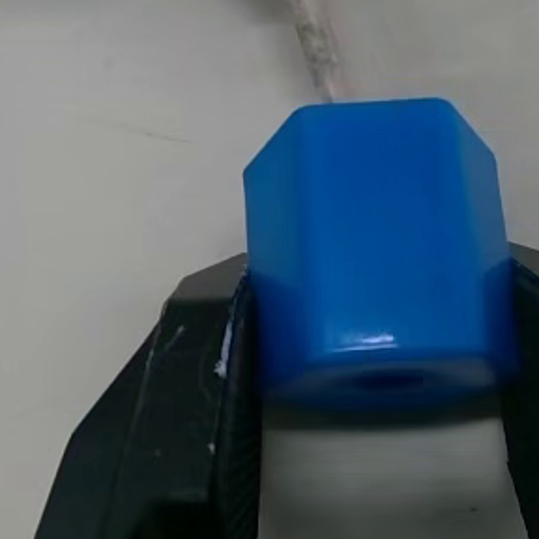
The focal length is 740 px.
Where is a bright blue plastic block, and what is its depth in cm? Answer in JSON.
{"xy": [380, 259], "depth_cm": 7.6}
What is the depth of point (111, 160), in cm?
11.5
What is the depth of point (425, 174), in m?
0.079
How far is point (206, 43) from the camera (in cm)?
12.5
